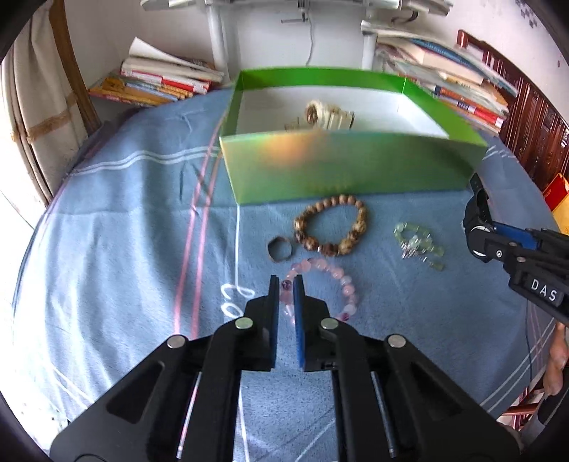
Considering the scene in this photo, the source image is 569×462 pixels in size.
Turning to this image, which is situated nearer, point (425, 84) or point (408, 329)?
point (408, 329)

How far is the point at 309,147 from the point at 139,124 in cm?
37.9

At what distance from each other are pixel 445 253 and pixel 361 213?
0.092 metres

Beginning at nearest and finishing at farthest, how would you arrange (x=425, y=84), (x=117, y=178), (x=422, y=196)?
(x=422, y=196) → (x=117, y=178) → (x=425, y=84)

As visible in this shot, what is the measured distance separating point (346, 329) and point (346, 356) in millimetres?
14

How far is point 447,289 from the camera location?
142 millimetres

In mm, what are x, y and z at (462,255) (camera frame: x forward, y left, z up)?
(159, -173, -29)

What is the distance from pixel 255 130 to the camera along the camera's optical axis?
26.9 cm

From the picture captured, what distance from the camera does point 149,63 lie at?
265 millimetres

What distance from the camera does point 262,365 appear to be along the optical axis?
6.2 centimetres

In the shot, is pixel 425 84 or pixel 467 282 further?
pixel 425 84

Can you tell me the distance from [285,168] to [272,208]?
43 mm

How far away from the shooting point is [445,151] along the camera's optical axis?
156 millimetres

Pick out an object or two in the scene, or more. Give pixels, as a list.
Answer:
- dark ring (279,250)

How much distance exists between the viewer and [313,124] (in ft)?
0.836

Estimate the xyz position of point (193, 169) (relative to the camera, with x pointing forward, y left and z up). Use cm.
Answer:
(23.4, 10.6, 6.5)

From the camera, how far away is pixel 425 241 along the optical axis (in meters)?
0.169

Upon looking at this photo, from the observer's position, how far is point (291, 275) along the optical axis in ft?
0.522
